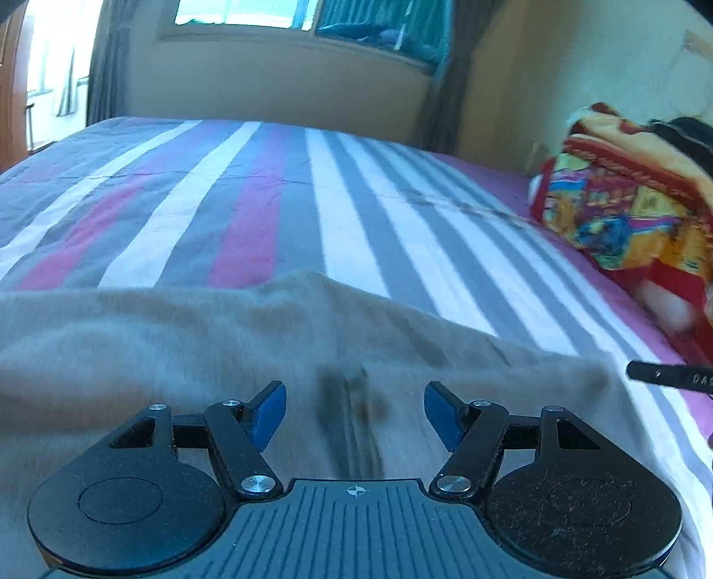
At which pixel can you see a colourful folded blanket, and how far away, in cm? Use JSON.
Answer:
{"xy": [624, 209], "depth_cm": 57.6}

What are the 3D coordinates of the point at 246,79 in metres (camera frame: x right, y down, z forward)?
(-0.612, -1.234, 1.422)

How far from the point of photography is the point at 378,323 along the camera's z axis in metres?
0.239

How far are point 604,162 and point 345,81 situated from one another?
149.0 centimetres

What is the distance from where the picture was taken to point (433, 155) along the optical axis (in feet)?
3.844

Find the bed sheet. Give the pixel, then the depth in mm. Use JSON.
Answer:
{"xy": [338, 214], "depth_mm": 442}

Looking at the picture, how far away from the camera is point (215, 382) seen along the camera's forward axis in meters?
0.172

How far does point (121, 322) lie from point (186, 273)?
0.304ft

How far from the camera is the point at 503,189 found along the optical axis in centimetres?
97.6

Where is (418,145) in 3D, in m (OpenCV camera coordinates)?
(0.354, -0.979, 1.836)

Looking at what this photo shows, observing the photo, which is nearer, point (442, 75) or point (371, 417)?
point (371, 417)

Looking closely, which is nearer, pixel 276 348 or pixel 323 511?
pixel 323 511

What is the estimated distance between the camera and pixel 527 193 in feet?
3.349

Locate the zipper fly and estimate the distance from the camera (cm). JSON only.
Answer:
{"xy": [351, 405], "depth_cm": 18.8}

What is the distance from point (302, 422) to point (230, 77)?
1898 mm

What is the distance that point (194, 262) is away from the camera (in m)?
0.279

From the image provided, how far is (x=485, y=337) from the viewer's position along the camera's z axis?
267mm

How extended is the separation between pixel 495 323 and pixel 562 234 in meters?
0.593

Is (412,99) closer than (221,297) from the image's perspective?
No

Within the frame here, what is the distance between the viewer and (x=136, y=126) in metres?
0.742
